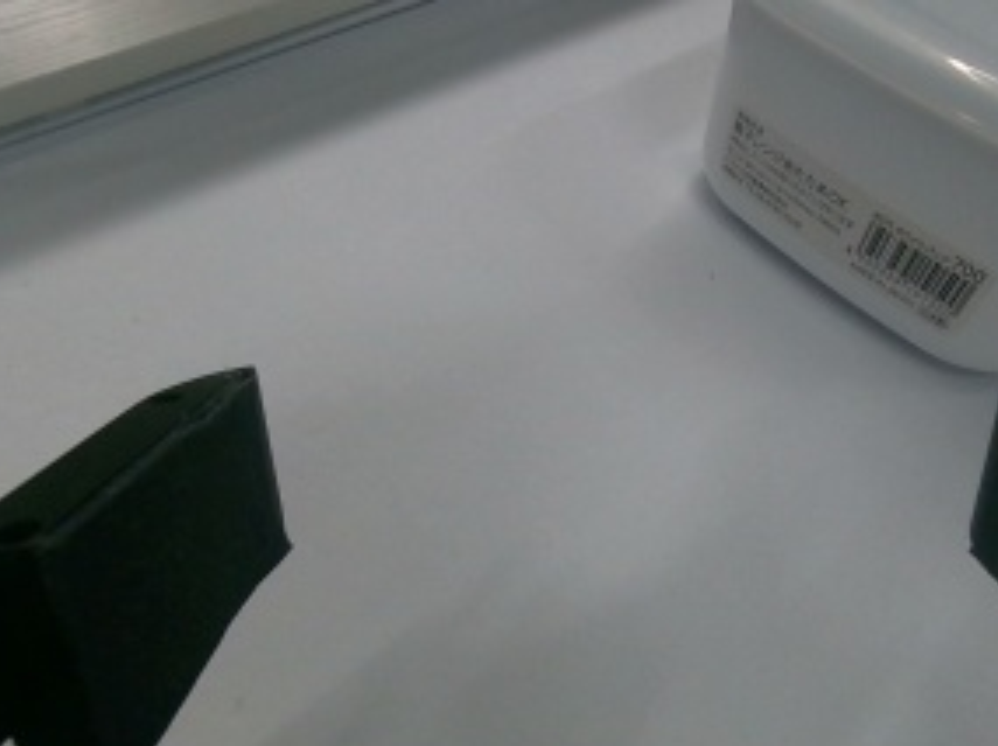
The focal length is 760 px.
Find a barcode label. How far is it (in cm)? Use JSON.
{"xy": [866, 236], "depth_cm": 16.9}
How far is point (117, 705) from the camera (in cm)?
6.6
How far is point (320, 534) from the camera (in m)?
0.142
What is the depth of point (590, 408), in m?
0.163
